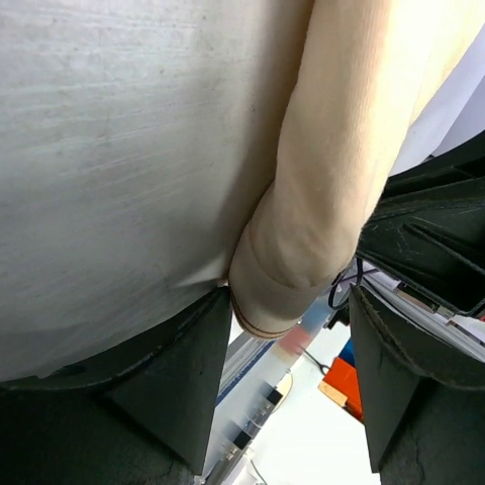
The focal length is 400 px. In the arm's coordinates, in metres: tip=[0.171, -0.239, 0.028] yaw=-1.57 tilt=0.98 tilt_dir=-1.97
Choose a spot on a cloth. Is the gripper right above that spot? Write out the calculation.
Cloth: at (377, 58)
Where the gripper would land: (288, 292)
Gap right in the picture ≈ 0.037 m
Gap up in the picture ≈ 0.082 m
Picture right, in the arm's axes = (cos(yaw), sin(yaw)) = (cos(-1.57), sin(-1.57)) = (0.001, -1.000)
Picture up, in the arm's axes = (-sin(yaw), cos(yaw)) = (1.000, 0.001)
Move = gap right * picture right + gap up * picture up = 0.037 * (0.001, -1.000) + 0.082 * (1.000, 0.001) = (0.082, -0.037) m
Target = tip + move = (0.171, -0.239) + (0.082, -0.037) = (0.253, -0.276) m
Distance to move = sqrt(0.082^2 + (-0.037)^2) = 0.090 m
Lined up (within 0.02 m)? 0.090 >= 0.02, so no
